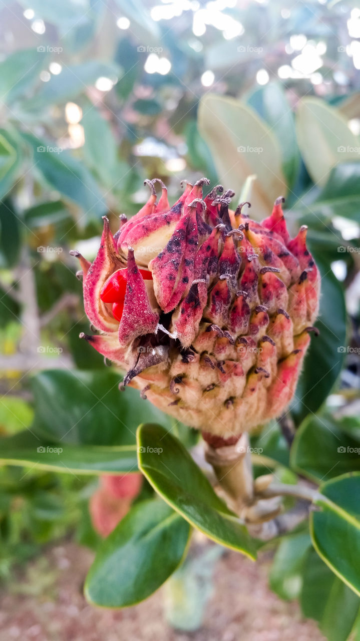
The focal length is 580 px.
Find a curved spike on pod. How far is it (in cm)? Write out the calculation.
Pixel: (98, 280)
Opposite edges: (96, 329), (107, 219)
Apparent size = √((107 − 96)² + (329 − 219)²) = 111 px
Actual size ≈ 2.7 cm
Distance from the camera = focal length × actual size / apparent size = 580 × 2.7 / 111 = 14.1 cm
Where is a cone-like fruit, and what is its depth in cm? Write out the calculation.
Pixel: (204, 307)
Opposite edges: (138, 213), (277, 414)
Apparent size = √((277 − 138)² + (414 − 213)²) = 244 px
Actual size ≈ 6.2 cm
Distance from the camera = focal length × actual size / apparent size = 580 × 6.2 / 244 = 14.7 cm
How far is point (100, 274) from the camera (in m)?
0.142
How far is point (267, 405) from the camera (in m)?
0.164
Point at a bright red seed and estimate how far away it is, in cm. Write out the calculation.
Pixel: (118, 290)
Opposite edges: (109, 302), (139, 269)
Apparent size = √((139 − 109)² + (302 − 269)²) = 45 px
Actual size ≈ 1.1 cm
Distance from the camera = focal length × actual size / apparent size = 580 × 1.1 / 45 = 14.2 cm
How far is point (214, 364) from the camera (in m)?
0.147
